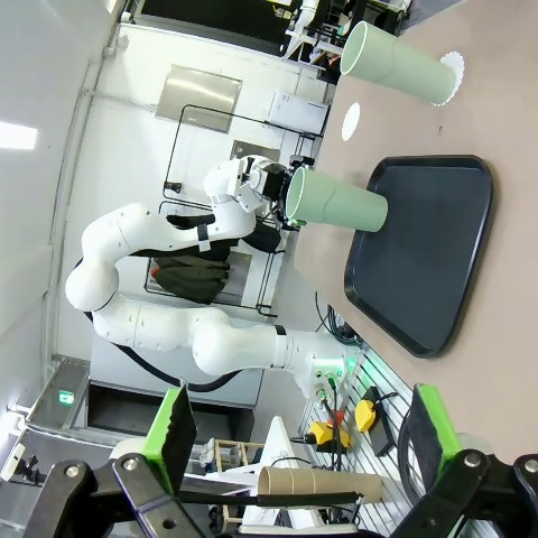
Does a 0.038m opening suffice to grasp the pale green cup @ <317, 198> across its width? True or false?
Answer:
false
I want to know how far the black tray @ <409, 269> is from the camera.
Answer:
0.58m
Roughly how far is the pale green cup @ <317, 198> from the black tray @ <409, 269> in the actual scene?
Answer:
0.18m
